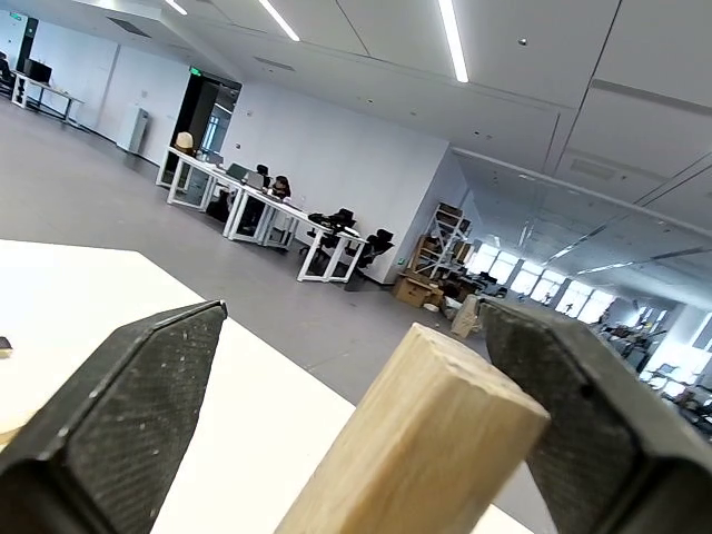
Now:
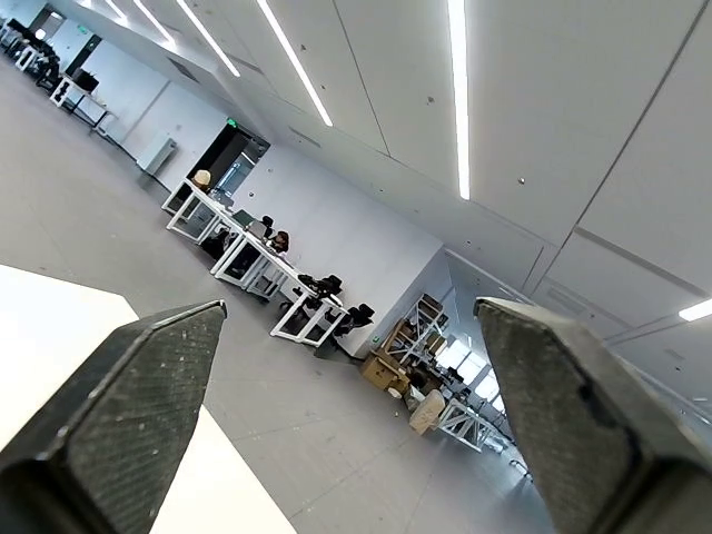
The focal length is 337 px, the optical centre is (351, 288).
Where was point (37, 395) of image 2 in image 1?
[84, 339]
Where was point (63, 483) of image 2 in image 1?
on the gripper
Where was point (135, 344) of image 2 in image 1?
on the gripper
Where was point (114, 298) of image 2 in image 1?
[132, 255]
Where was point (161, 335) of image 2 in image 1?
on the gripper
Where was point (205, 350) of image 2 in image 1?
on the gripper
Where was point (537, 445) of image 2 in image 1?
on the gripper
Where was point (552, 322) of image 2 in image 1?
on the gripper
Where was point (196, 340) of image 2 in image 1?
on the gripper
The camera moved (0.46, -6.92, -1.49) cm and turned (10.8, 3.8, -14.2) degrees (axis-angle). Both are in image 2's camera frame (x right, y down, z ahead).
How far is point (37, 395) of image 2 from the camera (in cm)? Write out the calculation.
In image 1: (84, 339)
Lens distortion: small
With the camera's turn undone = (84, 339) rotated by (-10.8, -3.8, 14.2) degrees = (24, 333)
Shift in y = 333 - 395 = -62 px
Pixels from centre = 333 - 288 = 45 px
Depth = (focal length * move down - pixels from centre * move ahead) / shift = (337 * (-6.92) - 45 * (-1.49)) / (-62) = (-2332.04 - (-67.05)) / (-62) = -2264.99 / (-62) = 36.5 cm
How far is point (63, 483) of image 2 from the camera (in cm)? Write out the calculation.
In image 1: it moves with the camera, so can't triangulate
Estimated depth ~ 4.6 cm
